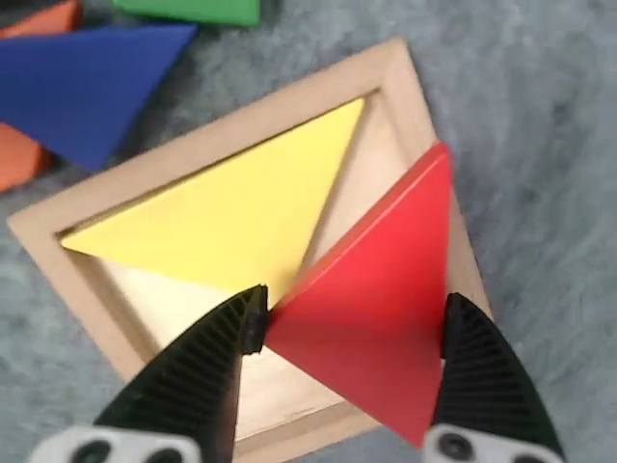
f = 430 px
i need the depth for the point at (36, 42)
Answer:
0.100 m, roughly.
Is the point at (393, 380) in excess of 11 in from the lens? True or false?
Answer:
False.
